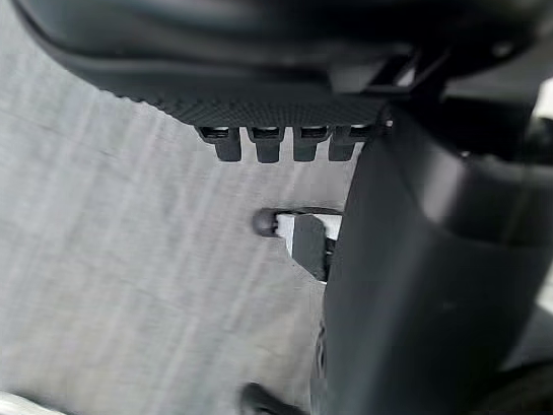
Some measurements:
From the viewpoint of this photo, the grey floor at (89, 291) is 65 centimeters away.
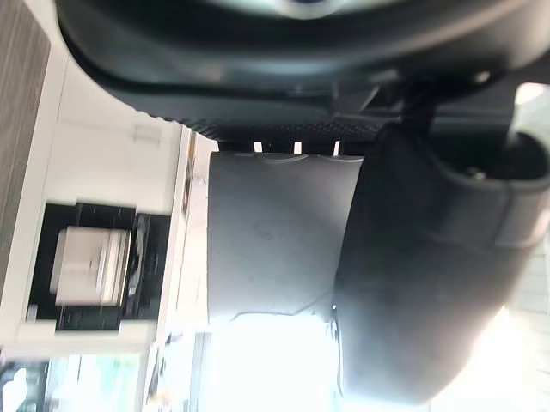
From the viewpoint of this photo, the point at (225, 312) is 9 centimeters away.
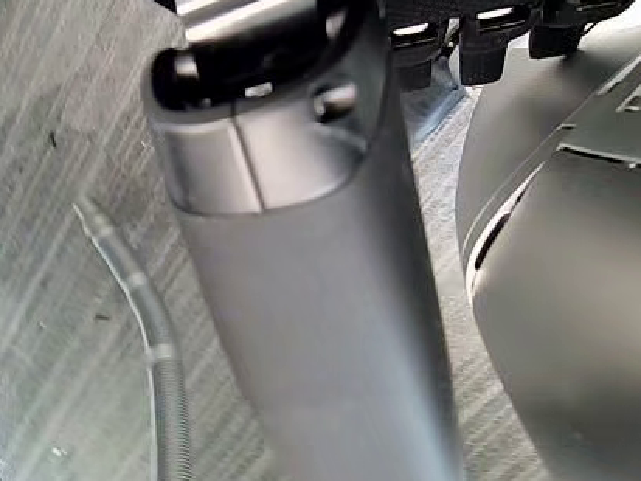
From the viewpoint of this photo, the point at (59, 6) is 66 centimeters away.
